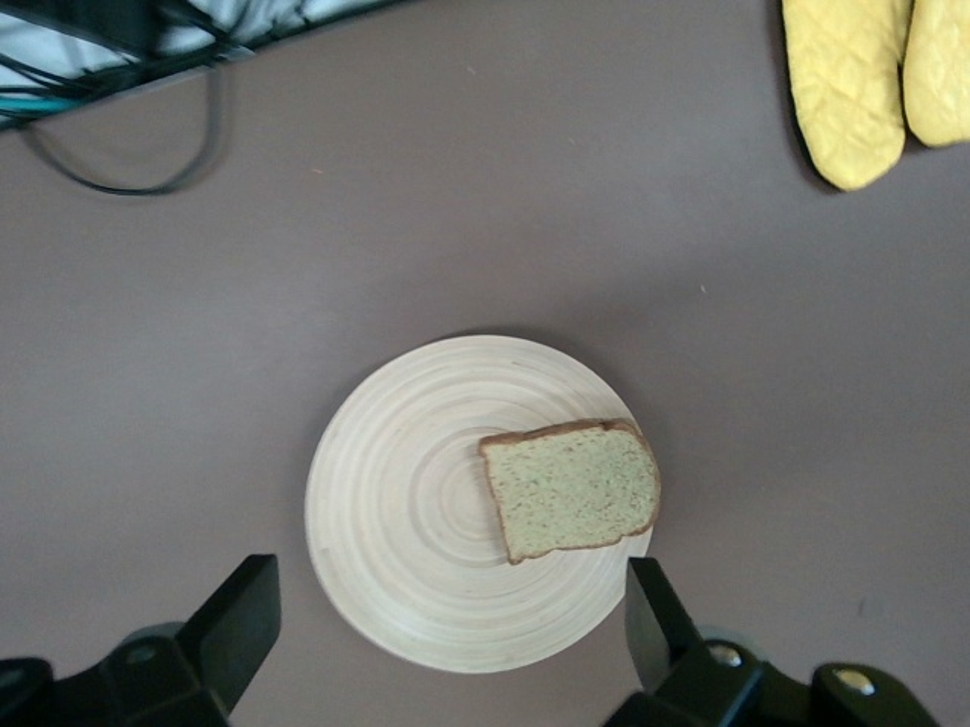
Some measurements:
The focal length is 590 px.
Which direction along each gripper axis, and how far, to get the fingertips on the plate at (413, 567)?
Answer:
left 0.060 metres, down 0.149 metres and forward 0.358 metres
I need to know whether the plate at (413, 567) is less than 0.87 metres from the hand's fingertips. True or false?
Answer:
true
